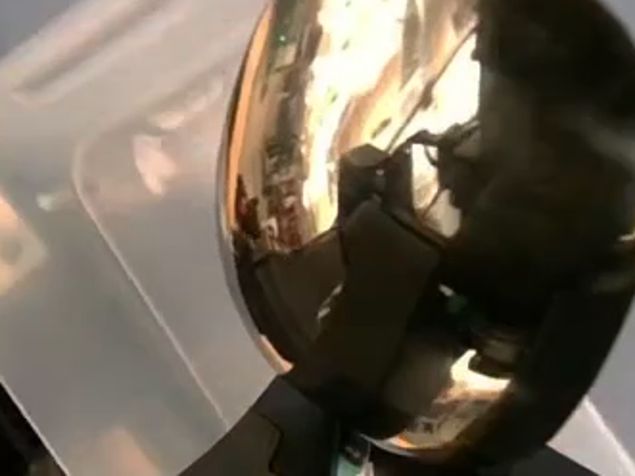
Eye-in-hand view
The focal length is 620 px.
**Question:** What depth would a depth sensor at the camera report for the shiny silver metal spoon at <438, 185>?
**Answer:** 6.8 centimetres

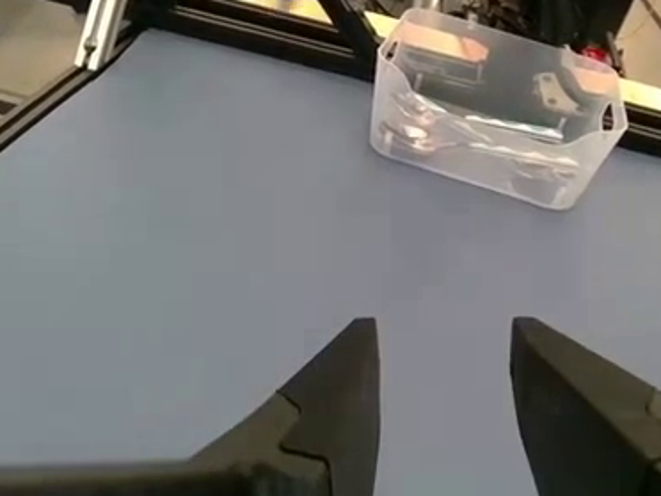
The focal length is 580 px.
**Question:** What depth would a depth sensor at the camera report for the surface at <535, 242>?
**Answer:** 42.1 centimetres

